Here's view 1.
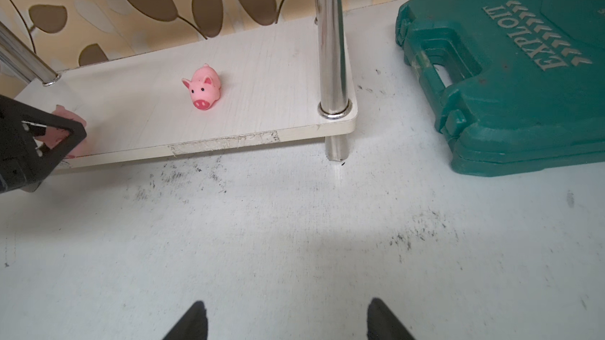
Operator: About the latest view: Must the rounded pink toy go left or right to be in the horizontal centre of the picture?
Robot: right
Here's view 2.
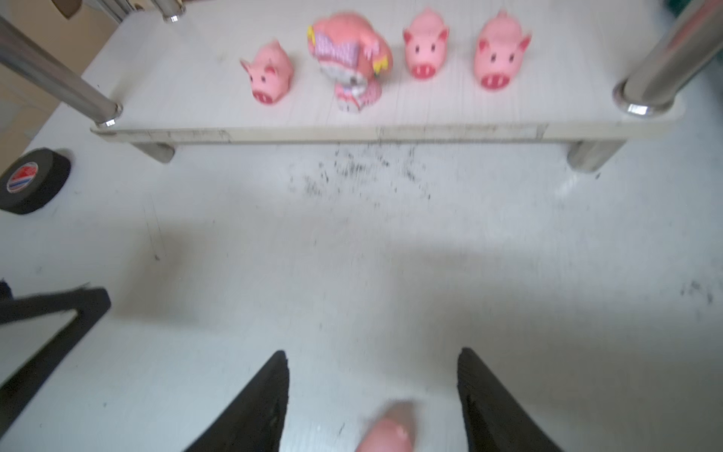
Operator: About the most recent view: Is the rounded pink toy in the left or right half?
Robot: right
